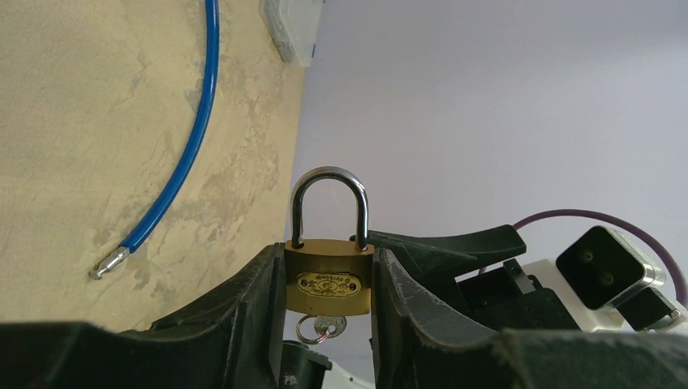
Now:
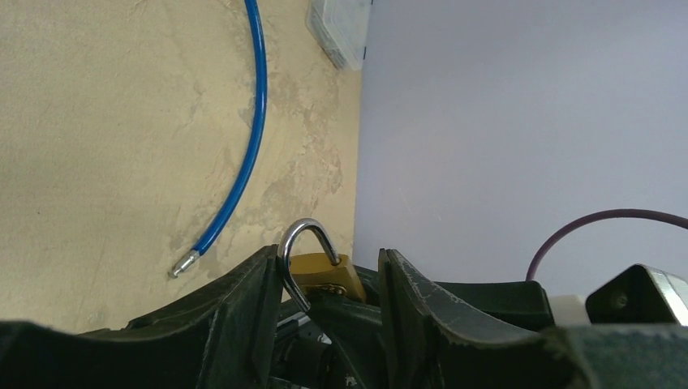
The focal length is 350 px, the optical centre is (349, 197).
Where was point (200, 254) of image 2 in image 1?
[131, 251]
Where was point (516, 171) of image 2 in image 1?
[444, 183]
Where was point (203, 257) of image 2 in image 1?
[133, 255]
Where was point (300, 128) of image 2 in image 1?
[244, 119]
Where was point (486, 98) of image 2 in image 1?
[422, 112]
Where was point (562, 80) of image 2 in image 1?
[488, 105]
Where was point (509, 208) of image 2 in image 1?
[435, 217]
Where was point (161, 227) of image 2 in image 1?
[86, 218]
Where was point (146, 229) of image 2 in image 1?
[67, 220]
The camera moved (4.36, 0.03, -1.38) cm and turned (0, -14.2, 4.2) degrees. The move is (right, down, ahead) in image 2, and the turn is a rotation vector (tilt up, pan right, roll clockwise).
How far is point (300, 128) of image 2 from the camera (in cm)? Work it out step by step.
Same point in image 1: (244, 119)
Lens distortion: small
Without the rotation = (244, 119) rotated by (0, 14.2, -4.2) degrees = (329, 127)
Disparity in x = 329 − 300 = 29 px
Pixels from centre = 329 − 349 = -20 px
Depth = (focal length × move right − pixels from centre × move ahead) ÷ disparity = (350 × 4.36 − (-20) × (-1.38)) ÷ 29 = (1526 − 27.6) ÷ 29 = 1498.4 ÷ 29 = 51.7 cm
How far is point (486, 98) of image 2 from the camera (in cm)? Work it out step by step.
Same point in image 1: (422, 112)
Lens distortion: small
Without the rotation = (422, 112) rotated by (0, 14.2, -4.2) degrees = (512, 96)
Disparity in x = 512 − 486 = 26 px
Pixels from centre = 512 − 349 = 163 px
Depth = (focal length × move right − pixels from centre × move ahead) ÷ disparity = (350 × 4.36 − 163 × (-1.38)) ÷ 26 = (1526 − (-224.94)) ÷ 26 = 1750.94 ÷ 26 = 67.3 cm
